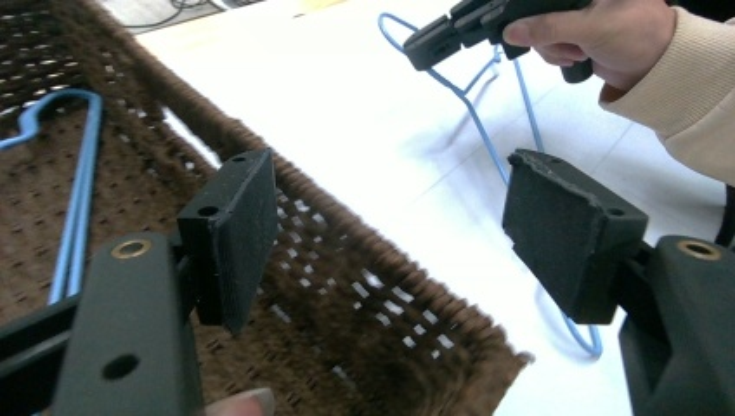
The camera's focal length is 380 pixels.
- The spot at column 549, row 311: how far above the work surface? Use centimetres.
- 0.0 cm.
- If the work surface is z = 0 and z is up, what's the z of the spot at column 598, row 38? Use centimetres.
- 12.4 cm.
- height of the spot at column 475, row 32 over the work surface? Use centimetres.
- 10.8 cm.
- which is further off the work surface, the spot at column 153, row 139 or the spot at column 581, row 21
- The spot at column 581, row 21.
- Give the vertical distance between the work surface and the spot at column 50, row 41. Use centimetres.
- 5.6 cm.
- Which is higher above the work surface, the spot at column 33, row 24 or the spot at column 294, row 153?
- The spot at column 33, row 24.
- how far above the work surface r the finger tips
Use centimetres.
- 14.6 cm.
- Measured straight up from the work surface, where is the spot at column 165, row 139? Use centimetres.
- 5.7 cm.
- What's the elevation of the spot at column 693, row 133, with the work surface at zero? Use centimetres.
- 7.3 cm.
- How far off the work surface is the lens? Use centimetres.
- 22.5 cm.
